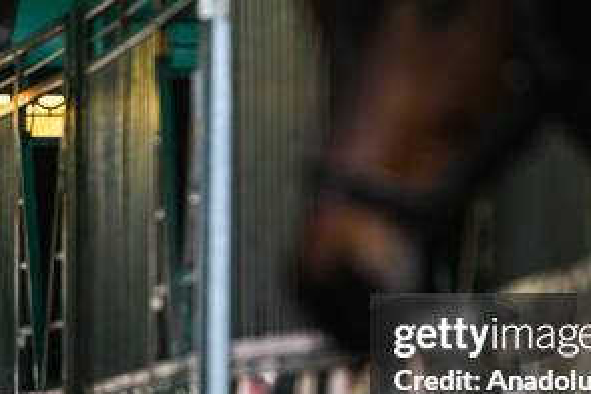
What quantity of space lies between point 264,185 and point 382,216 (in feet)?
5.74

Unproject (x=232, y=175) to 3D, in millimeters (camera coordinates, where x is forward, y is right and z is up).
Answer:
(9197, -106, 35)

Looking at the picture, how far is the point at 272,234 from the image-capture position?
8557 millimetres

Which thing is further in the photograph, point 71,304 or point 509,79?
point 71,304

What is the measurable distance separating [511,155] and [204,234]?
2.49 m

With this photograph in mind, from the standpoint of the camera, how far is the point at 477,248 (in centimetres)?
733

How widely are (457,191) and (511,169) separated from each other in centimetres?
13

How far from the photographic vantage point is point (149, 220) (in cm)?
1086

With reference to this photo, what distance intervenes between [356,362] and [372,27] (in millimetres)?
791

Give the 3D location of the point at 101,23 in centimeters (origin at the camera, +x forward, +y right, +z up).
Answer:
(1250, -44, 40)

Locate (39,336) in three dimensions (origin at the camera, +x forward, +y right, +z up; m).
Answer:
(13.54, -0.63, -0.34)

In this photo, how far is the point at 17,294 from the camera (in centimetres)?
1423

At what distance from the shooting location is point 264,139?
8752 mm

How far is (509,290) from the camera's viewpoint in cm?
744

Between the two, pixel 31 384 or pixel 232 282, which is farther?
pixel 31 384

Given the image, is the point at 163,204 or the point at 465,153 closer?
the point at 465,153

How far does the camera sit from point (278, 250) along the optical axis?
27.7 feet

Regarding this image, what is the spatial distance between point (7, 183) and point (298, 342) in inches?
247

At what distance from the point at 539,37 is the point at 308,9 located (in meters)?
0.88

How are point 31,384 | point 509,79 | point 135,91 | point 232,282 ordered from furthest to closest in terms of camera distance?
point 31,384, point 135,91, point 232,282, point 509,79

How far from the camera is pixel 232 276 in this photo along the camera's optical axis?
9182mm

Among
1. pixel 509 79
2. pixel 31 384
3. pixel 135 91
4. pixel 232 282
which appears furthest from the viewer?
pixel 31 384

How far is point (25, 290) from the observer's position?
13967mm
